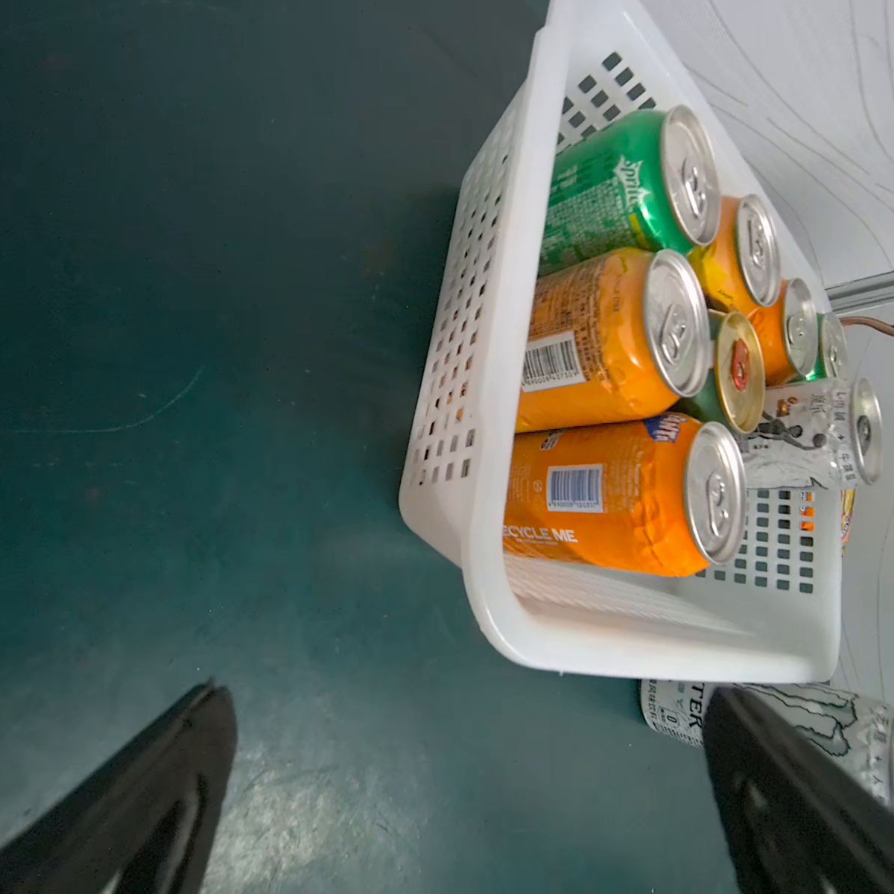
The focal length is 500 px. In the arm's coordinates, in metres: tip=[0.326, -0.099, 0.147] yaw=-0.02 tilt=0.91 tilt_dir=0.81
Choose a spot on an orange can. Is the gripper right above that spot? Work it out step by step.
Orange can: at (620, 346)
Going straight down, the gripper lands at: (244, 615)
Offset right in the image ~ 0.089 m
Offset up in the image ~ 0.092 m
Image right, in the arm's axes = (cos(yaw), sin(yaw)) = (cos(-0.02), sin(-0.02)) = (1.000, -0.020)
Image up, in the arm's axes = (-sin(yaw), cos(yaw)) = (0.020, 1.000)
Move = offset right * image right + offset up * image up = 0.089 * (1.000, -0.020) + 0.092 * (0.020, 1.000) = (0.091, 0.090) m
Goal = tip + move = (0.326, -0.099) + (0.091, 0.090) = (0.417, -0.009) m
Distance to move = sqrt(0.091**2 + 0.090**2) = 0.128 m
Lined up (within 0.02 m)? 0.128 >= 0.02, so no
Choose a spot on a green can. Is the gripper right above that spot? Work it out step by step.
Green can: at (635, 194)
Going straight down, the gripper lands at: (244, 615)
Offset right in the image ~ 0.104 m
Offset up in the image ~ 0.154 m
Image right, in the arm's axes = (cos(yaw), sin(yaw)) = (cos(-0.02), sin(-0.02)) = (1.000, -0.020)
Image up, in the arm's axes = (-sin(yaw), cos(yaw)) = (0.020, 1.000)
Move = offset right * image right + offset up * image up = 0.104 * (1.000, -0.020) + 0.154 * (0.020, 1.000) = (0.107, 0.152) m
Goal = tip + move = (0.326, -0.099) + (0.107, 0.152) = (0.433, 0.053) m
Distance to move = sqrt(0.107**2 + 0.152**2) = 0.186 m
Lined up (within 0.02 m)? 0.186 >= 0.02, so no
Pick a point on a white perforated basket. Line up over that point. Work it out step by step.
White perforated basket: at (773, 612)
Going straight down, the gripper lands at: (244, 615)
Offset right in the image ~ 0.339 m
Offset up in the image ~ -0.029 m
Image right, in the arm's axes = (cos(yaw), sin(yaw)) = (cos(-0.02), sin(-0.02)) = (1.000, -0.020)
Image up, in the arm's axes = (-sin(yaw), cos(yaw)) = (0.020, 1.000)
Move = offset right * image right + offset up * image up = 0.339 * (1.000, -0.020) + (-0.029) * (0.020, 1.000) = (0.338, -0.036) m
Goal = tip + move = (0.326, -0.099) + (0.338, -0.036) = (0.664, -0.135) m
Distance to move = sqrt(0.338**2 + (-0.036)**2) = 0.340 m
Lined up to begin with (within 0.02 m)? 0.340 >= 0.02, so no
